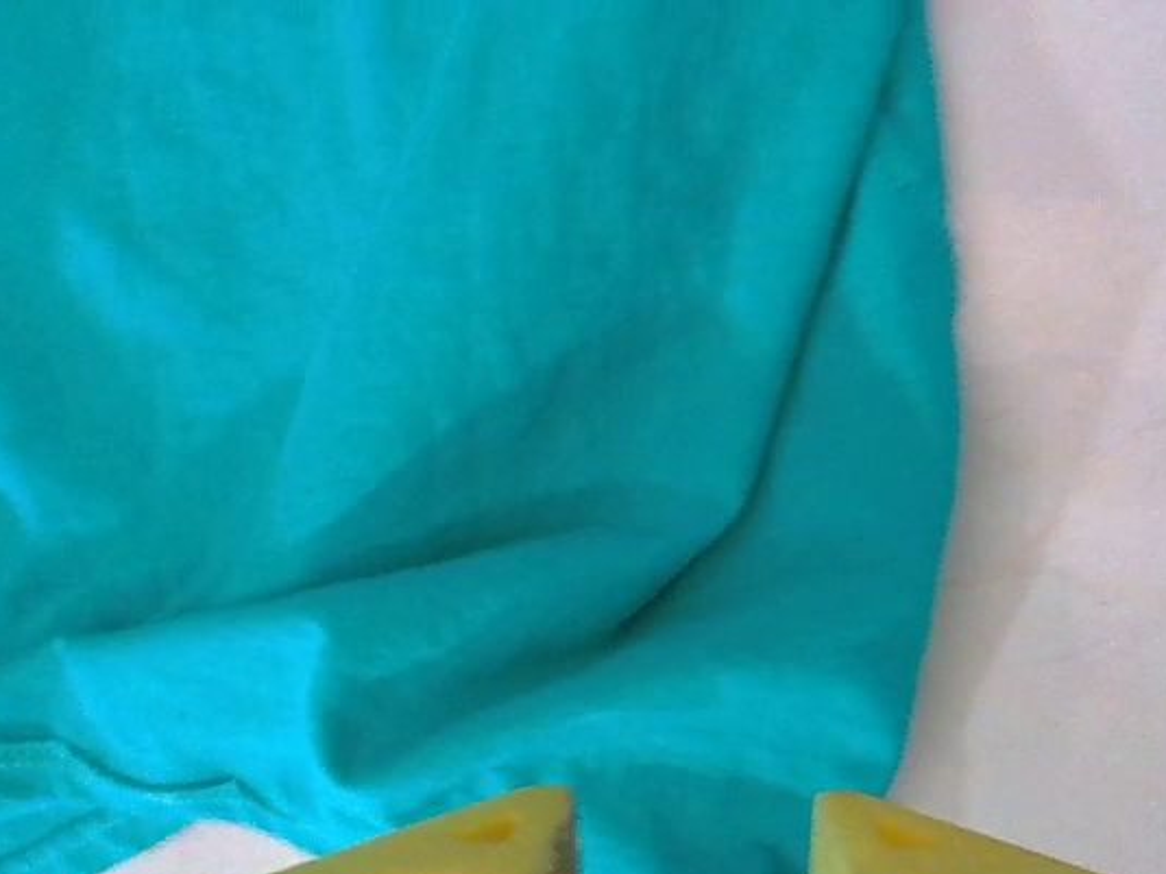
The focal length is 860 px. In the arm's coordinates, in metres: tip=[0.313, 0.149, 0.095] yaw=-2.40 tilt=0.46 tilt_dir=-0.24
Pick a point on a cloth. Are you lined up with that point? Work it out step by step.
Cloth: pixel (474, 365)
Going straight down, the gripper lands at: (795, 670)
Gap right in the picture: about -0.063 m
Gap up in the picture: about 0.058 m
Picture right, in the arm's axes = (cos(yaw), sin(yaw)) = (cos(-2.40), sin(-2.40)) = (-0.737, -0.675)
Picture up, in the arm's axes = (-sin(yaw), cos(yaw)) = (0.675, -0.737)
Move = gap right * picture right + gap up * picture up = -0.063 * (-0.737, -0.675) + 0.058 * (0.675, -0.737) = (0.086, 0.000) m
New position = tip + move = (0.313, 0.149) + (0.086, 0.000) = (0.399, 0.149) m
Length of the move = sqrt(0.086^2 + 0.000^2) = 0.086 m
Lined up (within 0.02 m)? 0.086 >= 0.02, so no
